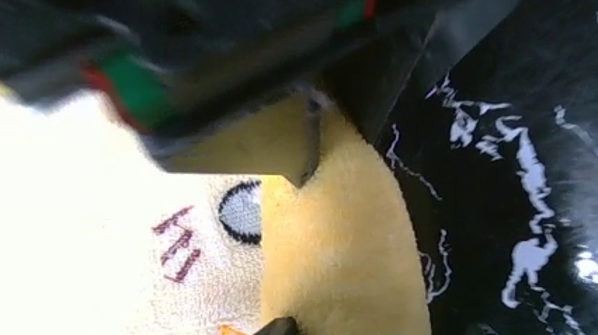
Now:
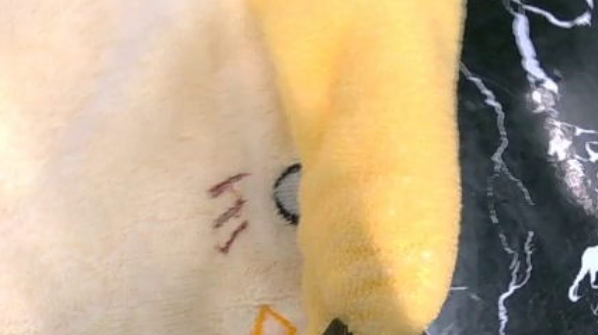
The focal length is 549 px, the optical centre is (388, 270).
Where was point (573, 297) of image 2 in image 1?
[509, 303]
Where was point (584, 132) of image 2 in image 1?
[492, 108]
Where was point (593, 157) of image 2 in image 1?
[509, 135]
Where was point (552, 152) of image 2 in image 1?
[455, 136]
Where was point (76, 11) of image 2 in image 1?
hidden
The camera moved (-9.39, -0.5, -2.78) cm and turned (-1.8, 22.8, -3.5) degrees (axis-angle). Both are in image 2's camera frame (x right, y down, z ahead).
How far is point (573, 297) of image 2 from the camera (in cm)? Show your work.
In image 1: (509, 303)
Lens distortion: small
With the camera's turn undone = (509, 303) rotated by (1.8, -22.8, 3.5) degrees = (286, 286)
Disparity in x = 286 - 573 = -287 px
Pixels from centre = 286 - 388 = -102 px
Depth = (focal length * move right - pixels from centre * move ahead) / disparity = (549 * (-9.39) - (-102) * (-2.78)) / (-287) = (-5155.11 - 283.56) / (-287) = -5438.67 / (-287) = 19.0 cm
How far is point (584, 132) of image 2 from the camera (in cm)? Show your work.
In image 1: (492, 108)
Lens distortion: small
With the camera's turn undone = (492, 108) rotated by (1.8, -22.8, 3.5) degrees = (281, 89)
Disparity in x = 281 - 584 = -303 px
Pixels from centre = 281 - 388 = -107 px
Depth = (focal length * move right - pixels from centre * move ahead) / disparity = (549 * (-9.39) - (-107) * (-2.78)) / (-303) = (-5155.11 - 297.46) / (-303) = -5452.57 / (-303) = 18.0 cm
